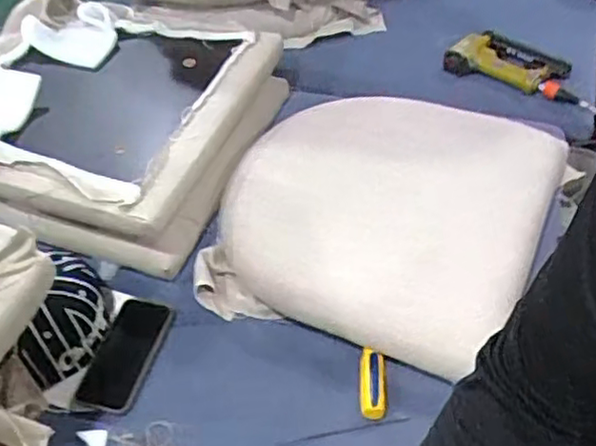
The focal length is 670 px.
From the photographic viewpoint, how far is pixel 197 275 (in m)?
0.98

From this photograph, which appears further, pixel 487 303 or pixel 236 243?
pixel 236 243

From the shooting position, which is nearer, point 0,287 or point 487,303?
point 0,287

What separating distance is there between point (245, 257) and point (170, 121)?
0.28m

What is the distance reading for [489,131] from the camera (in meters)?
1.05

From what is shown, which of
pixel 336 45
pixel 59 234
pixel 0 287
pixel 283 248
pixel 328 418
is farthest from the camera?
pixel 336 45

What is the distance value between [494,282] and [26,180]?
0.66 metres

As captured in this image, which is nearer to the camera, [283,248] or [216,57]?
[283,248]

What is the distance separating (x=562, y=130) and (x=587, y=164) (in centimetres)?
6.9

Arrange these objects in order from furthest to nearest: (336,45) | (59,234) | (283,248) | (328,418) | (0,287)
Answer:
1. (336,45)
2. (59,234)
3. (283,248)
4. (328,418)
5. (0,287)

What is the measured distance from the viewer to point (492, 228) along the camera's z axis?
36.62 inches

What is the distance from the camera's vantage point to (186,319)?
95.3 cm

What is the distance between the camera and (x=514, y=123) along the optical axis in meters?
1.06

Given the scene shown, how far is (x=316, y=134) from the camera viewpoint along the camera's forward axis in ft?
3.27

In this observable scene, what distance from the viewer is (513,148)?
102.2 centimetres

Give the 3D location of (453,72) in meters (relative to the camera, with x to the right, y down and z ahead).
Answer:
(0.266, -0.257, 1.130)

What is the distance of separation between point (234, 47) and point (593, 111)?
23.18 inches

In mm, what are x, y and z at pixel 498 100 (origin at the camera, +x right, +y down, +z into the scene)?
(331, -203, 1092)

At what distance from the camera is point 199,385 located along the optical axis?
885mm

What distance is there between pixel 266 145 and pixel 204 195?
12.1 centimetres

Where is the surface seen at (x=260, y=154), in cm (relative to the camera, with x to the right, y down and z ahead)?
(-5.7, -10.4, 101.3)

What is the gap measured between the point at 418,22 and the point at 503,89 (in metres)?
0.27

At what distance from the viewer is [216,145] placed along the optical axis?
1.04 meters
